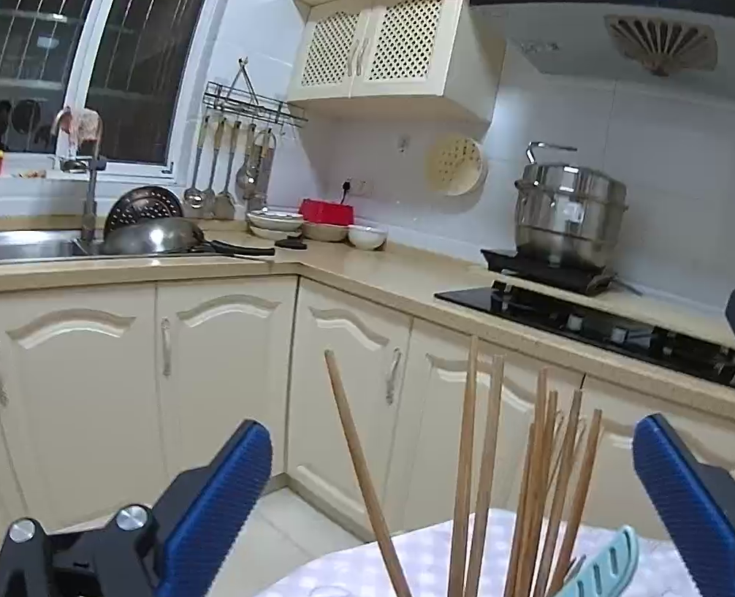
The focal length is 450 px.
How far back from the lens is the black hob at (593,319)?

0.859m

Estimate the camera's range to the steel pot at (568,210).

0.953m

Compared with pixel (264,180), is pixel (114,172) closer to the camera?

yes

